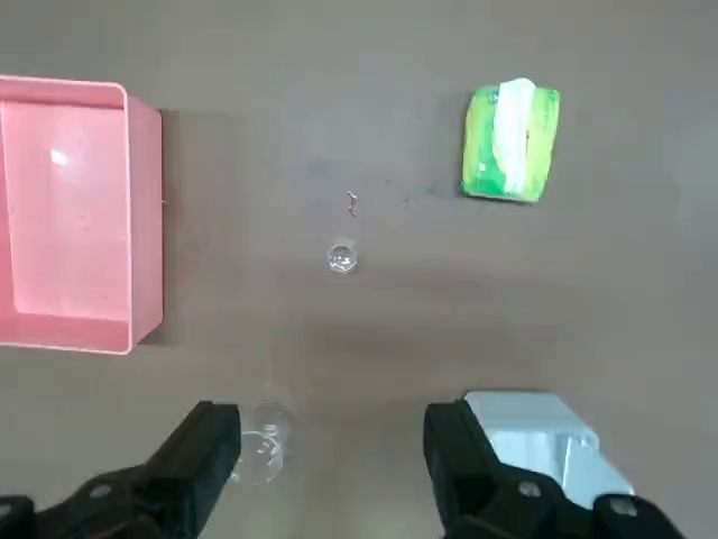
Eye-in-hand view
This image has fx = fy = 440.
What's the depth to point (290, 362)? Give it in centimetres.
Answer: 64.1 cm.
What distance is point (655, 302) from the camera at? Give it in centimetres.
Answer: 61.1 cm.
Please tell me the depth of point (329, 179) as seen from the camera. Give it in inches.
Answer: 23.3 in.
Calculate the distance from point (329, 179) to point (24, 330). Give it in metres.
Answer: 0.456 m.
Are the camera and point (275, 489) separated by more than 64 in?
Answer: No.
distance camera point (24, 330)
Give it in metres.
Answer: 0.575 m.
